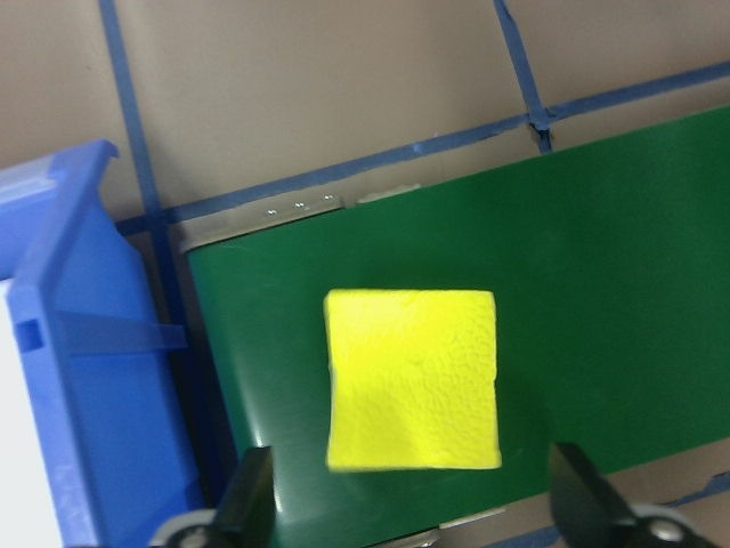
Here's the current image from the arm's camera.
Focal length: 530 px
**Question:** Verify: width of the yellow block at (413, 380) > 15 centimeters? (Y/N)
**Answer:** N

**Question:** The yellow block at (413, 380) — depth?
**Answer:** 8.6 inches

